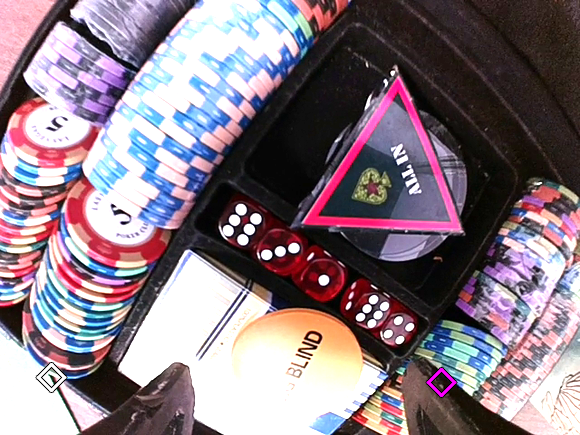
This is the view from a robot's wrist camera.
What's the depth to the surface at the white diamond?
5 in

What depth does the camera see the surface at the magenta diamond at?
3 in

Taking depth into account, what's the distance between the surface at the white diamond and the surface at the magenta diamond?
8 in

